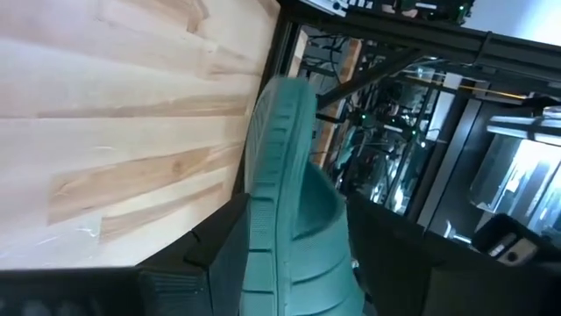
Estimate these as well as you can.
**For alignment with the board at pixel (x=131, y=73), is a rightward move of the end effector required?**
No

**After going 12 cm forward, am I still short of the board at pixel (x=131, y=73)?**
Yes

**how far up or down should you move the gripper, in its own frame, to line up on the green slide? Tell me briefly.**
Looks like 2.7 cm down.

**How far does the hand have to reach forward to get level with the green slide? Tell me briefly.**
Something like 1.0 cm.

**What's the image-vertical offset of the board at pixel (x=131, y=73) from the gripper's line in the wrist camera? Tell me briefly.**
Moving 3.6 cm up aligns it.

